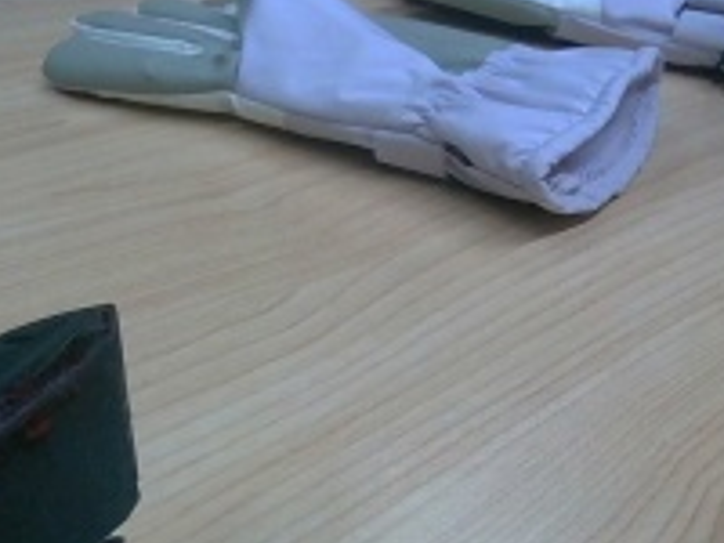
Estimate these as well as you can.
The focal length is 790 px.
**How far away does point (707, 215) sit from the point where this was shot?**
26.4cm.

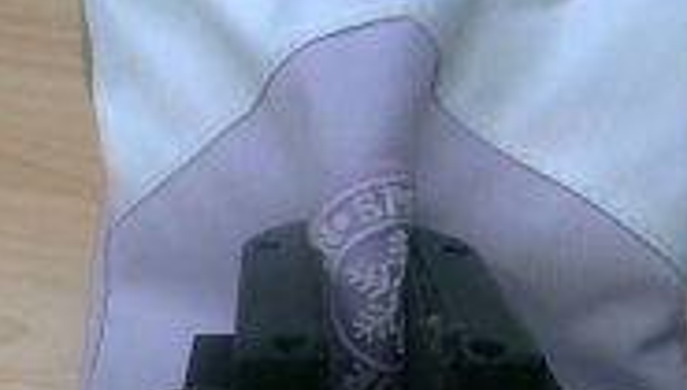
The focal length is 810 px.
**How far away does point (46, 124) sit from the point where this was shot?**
28.8cm.

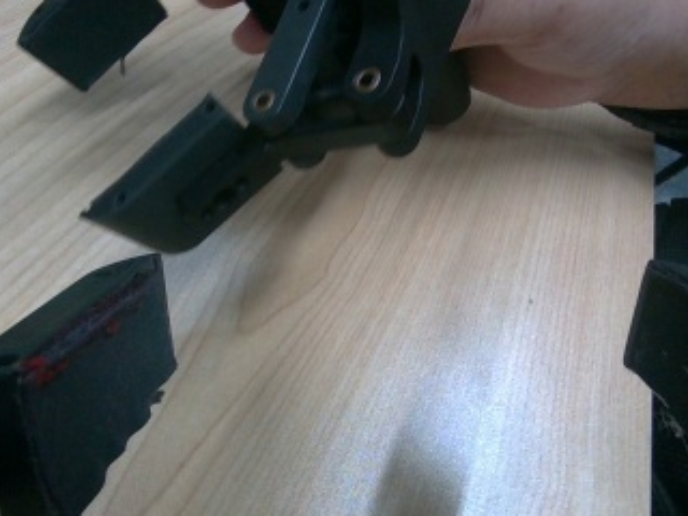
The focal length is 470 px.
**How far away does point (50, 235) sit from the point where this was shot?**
14.5cm.

